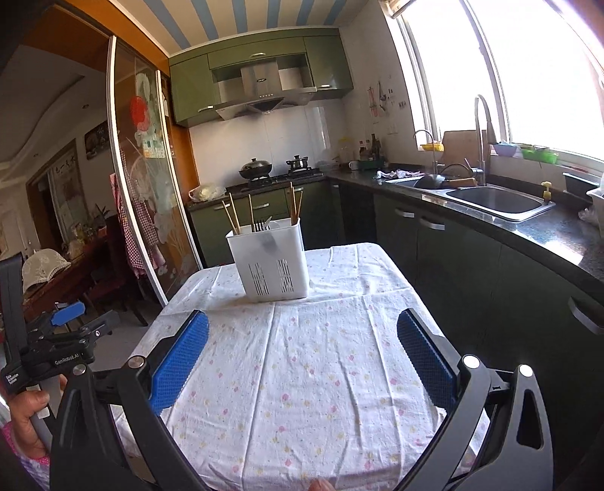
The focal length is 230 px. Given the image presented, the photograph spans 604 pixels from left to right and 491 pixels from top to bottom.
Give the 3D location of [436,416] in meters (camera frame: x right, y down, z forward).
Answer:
(0.158, 0.194, 0.183)

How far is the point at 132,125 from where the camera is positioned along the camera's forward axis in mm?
1046

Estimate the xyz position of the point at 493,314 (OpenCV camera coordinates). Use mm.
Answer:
(536, 179, 462)

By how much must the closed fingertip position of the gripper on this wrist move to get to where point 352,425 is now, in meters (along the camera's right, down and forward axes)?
(0.059, 0.167, 0.079)

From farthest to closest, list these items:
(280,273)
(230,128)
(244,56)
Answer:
(230,128) → (244,56) → (280,273)

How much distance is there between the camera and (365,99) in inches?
71.99

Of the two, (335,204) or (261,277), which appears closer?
(261,277)

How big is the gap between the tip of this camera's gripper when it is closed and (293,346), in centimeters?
25.5

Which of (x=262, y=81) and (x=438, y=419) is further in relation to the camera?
(x=262, y=81)

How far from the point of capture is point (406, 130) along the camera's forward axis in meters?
1.463

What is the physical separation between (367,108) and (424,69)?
31.26 inches

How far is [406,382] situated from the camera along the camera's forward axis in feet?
0.803

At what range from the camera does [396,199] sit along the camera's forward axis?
929 millimetres

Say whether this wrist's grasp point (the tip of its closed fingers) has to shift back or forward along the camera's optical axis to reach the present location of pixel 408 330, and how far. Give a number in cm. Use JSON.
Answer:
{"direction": "back", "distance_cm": 3.3}

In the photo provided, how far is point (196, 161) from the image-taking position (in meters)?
2.248

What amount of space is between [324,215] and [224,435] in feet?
6.559

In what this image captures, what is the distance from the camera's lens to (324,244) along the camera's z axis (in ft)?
7.311

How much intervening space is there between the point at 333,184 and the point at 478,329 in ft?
5.113

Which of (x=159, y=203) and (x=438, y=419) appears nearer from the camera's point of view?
(x=438, y=419)

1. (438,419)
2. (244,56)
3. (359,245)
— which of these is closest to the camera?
(438,419)

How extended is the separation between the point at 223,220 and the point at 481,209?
1.901 m

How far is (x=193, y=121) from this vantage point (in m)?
1.934

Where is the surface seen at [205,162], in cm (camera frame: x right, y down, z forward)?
(-103.4, -94.4, 227.1)

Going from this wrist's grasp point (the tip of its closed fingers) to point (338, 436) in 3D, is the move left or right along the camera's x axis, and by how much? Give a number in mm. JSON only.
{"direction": "right", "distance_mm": 42}

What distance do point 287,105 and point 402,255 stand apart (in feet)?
6.673

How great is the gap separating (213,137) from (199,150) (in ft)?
0.703

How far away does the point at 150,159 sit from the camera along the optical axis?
1309mm
